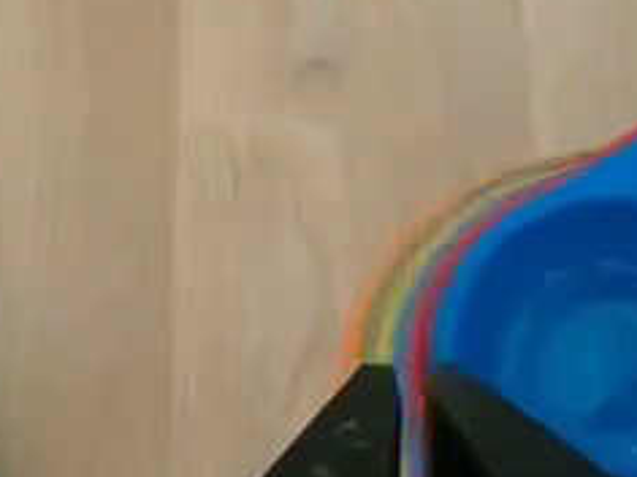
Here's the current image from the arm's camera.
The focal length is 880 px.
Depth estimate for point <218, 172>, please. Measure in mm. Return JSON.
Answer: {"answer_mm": 240}
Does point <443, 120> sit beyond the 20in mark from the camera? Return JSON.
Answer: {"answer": false}
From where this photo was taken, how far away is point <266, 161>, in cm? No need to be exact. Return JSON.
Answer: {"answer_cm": 24}
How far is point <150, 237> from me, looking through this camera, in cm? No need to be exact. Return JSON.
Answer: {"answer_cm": 24}
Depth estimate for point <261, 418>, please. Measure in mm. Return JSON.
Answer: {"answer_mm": 220}
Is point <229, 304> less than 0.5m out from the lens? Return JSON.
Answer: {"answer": true}
